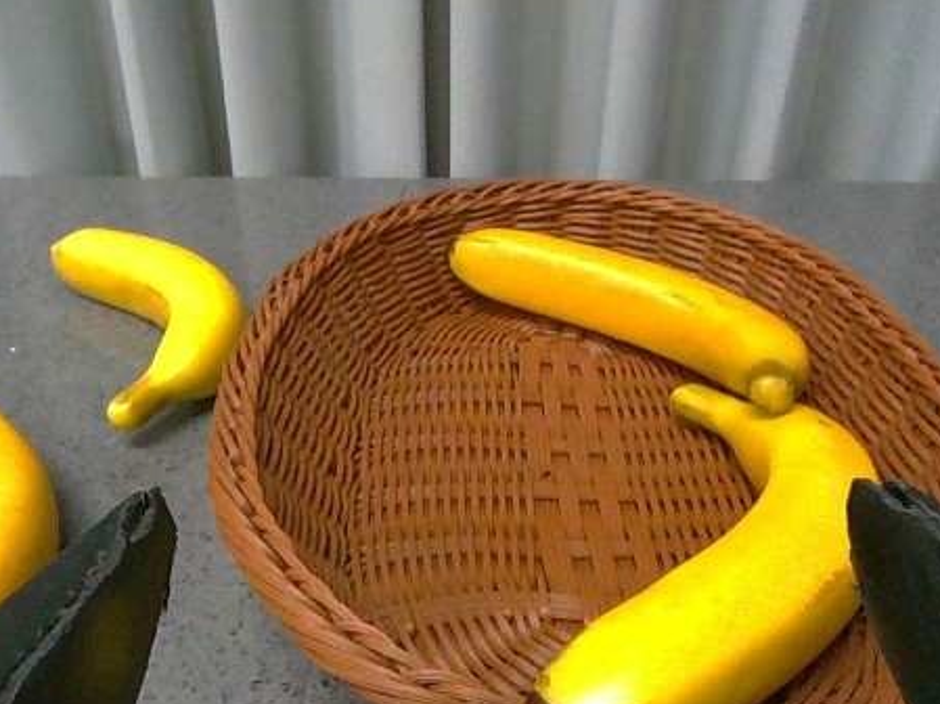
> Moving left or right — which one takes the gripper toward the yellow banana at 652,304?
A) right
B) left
A
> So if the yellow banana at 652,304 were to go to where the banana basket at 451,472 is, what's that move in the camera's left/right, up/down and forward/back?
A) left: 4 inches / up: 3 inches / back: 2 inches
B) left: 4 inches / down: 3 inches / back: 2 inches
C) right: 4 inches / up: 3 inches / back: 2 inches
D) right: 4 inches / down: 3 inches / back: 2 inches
B
